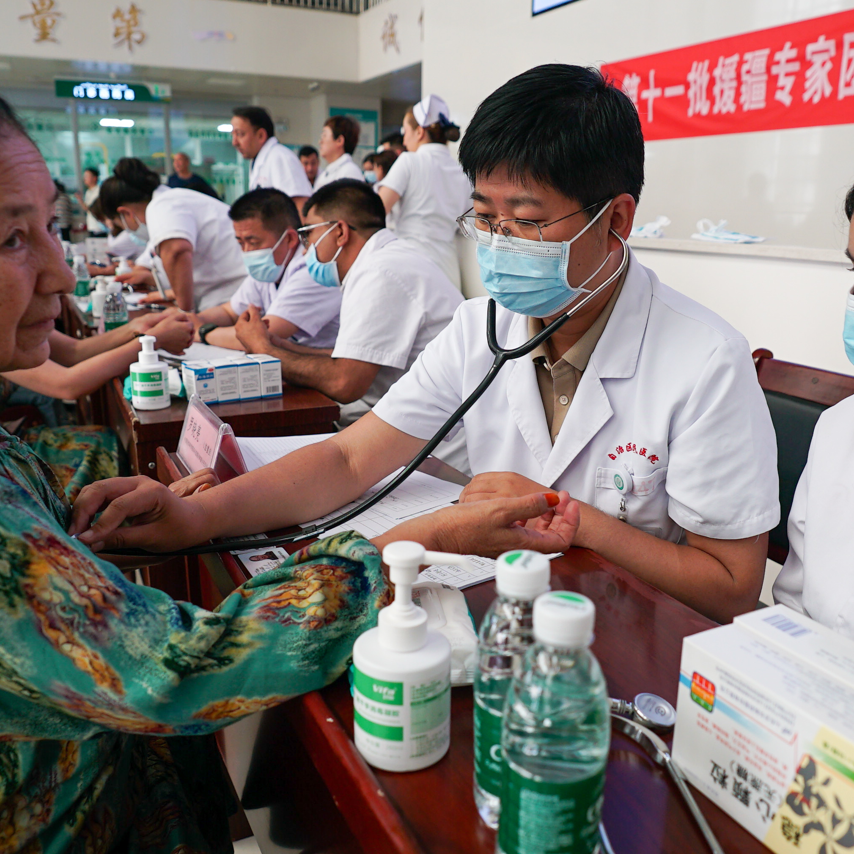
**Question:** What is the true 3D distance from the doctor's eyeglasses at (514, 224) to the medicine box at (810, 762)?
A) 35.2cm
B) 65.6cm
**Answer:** B

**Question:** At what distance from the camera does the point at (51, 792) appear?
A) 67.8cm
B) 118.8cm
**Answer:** A

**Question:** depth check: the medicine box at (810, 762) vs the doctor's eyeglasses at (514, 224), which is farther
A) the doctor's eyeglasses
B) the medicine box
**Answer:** A

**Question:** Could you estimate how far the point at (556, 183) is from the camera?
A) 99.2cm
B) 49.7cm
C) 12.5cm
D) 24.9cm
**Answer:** A

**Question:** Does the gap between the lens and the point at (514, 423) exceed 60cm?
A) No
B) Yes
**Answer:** B

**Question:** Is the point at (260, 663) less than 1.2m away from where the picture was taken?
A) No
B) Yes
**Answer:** B

